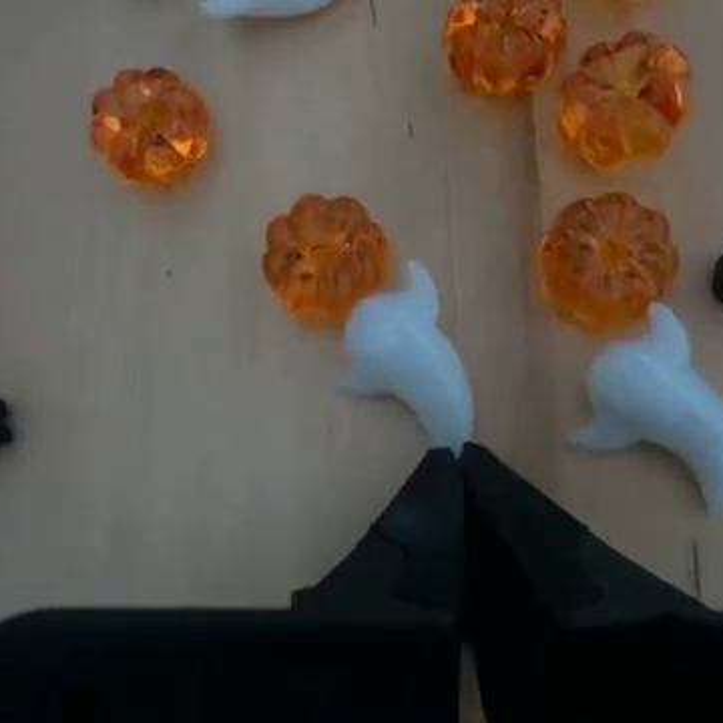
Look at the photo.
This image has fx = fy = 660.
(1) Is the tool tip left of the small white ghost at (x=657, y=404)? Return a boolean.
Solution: True
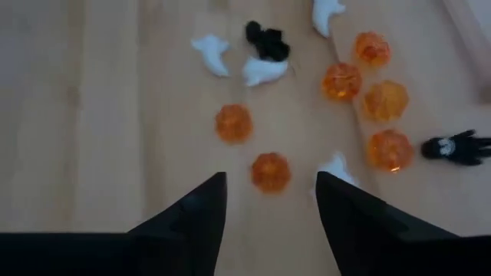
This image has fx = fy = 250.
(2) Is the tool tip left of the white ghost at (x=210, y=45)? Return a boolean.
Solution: False
